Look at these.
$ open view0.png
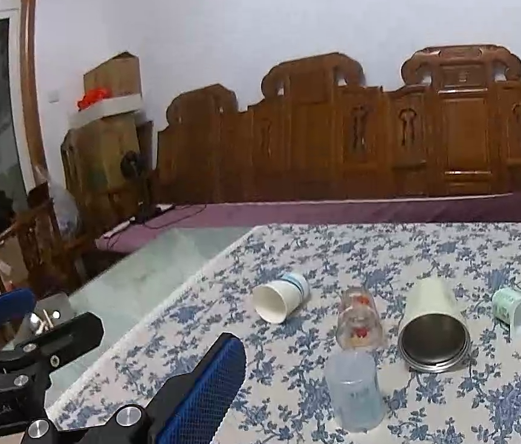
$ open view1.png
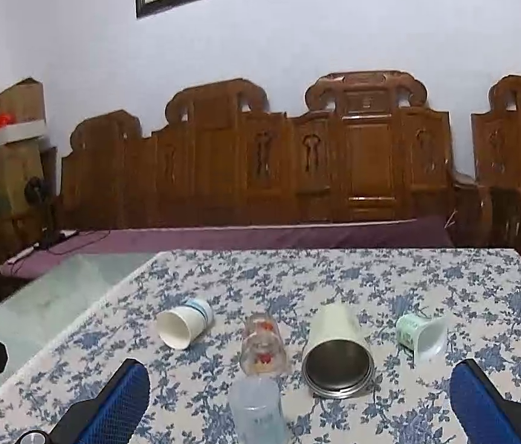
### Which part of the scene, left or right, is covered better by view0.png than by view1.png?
left

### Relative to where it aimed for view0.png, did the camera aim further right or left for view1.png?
right

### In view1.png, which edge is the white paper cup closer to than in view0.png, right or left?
left

